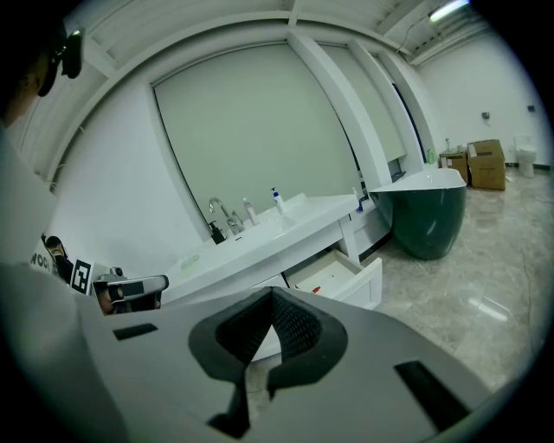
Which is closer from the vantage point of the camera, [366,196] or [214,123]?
[214,123]

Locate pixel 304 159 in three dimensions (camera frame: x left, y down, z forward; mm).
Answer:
(-239, -523, 1017)

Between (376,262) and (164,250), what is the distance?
44.17 inches

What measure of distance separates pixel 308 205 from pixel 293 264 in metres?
0.33

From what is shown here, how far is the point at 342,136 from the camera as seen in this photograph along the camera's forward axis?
1031mm

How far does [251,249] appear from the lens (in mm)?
372

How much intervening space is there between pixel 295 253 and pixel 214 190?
2.720 feet

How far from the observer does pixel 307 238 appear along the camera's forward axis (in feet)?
1.38

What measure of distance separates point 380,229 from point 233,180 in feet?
4.50

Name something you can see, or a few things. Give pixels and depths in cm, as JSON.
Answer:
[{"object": "open drawer", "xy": [342, 278], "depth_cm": 44.8}]

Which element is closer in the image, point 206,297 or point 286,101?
point 206,297

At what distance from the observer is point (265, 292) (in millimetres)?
96

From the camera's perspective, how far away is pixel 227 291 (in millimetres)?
397

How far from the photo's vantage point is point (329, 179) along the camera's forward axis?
1089 mm

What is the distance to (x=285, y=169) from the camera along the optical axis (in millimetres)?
1006

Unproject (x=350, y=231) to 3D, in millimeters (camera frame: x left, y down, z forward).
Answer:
(-281, 35, 454)

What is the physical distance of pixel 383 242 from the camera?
1049 mm

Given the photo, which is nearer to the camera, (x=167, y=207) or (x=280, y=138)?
(x=167, y=207)
